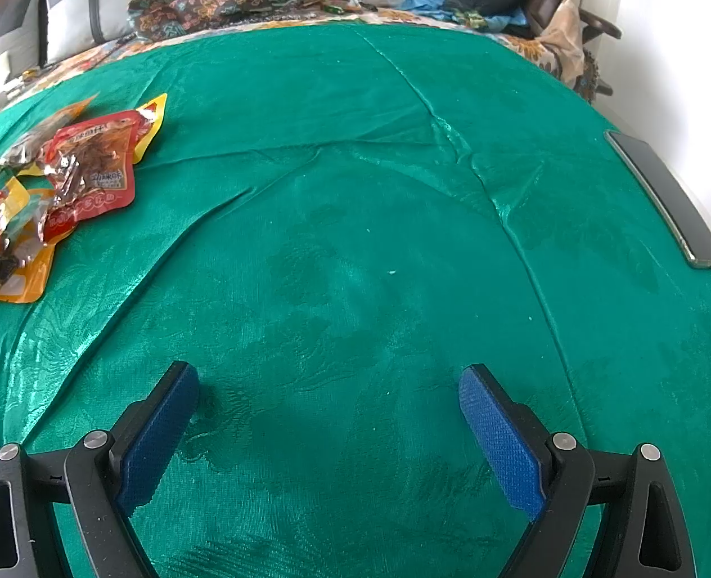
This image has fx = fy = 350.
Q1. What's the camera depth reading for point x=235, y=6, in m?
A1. 0.601 m

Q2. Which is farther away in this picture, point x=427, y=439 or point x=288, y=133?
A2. Point x=288, y=133

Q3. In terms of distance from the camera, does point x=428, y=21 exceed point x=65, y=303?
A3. Yes

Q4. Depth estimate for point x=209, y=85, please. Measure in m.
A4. 0.248 m

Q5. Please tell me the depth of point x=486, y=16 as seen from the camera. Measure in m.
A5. 0.724 m

